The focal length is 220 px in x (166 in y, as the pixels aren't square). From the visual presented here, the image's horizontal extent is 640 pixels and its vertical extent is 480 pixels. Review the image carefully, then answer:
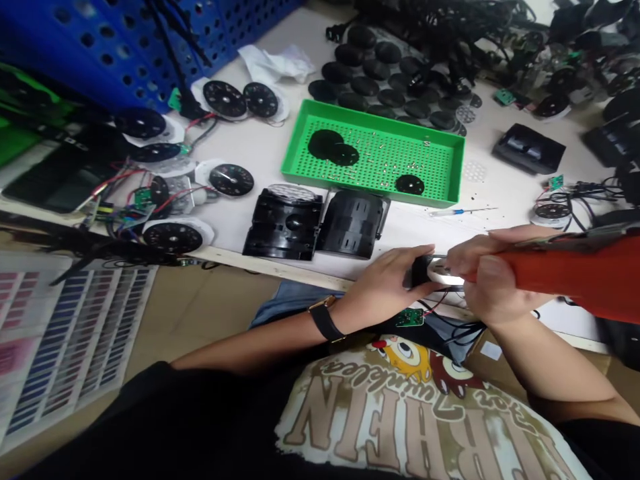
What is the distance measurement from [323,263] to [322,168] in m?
0.178

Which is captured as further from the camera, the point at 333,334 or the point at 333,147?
the point at 333,147

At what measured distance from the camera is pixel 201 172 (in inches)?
11.41

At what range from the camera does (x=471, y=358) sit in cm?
44.8

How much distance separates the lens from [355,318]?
0.230 metres

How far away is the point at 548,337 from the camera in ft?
0.511

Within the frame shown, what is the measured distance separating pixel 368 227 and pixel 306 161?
155 mm

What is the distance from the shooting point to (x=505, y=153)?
0.300 m

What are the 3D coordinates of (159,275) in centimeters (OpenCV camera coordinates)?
(-59.8, 18.5, 103.6)

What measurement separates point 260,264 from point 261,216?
0.077m

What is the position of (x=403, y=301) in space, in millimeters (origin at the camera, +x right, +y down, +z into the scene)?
(91, 90, 224)

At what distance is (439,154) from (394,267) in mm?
267

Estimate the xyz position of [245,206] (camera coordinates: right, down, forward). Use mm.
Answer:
(-92, -57, 318)

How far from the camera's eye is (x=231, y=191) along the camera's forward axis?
294 millimetres

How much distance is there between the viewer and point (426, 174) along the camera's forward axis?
30.9cm

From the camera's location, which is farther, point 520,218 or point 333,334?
point 520,218

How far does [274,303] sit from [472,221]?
1.399 ft

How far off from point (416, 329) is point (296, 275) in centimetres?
23.4

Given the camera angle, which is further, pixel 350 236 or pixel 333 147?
pixel 333 147

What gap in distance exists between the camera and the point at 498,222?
0.968 feet

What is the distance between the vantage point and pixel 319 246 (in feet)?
0.904
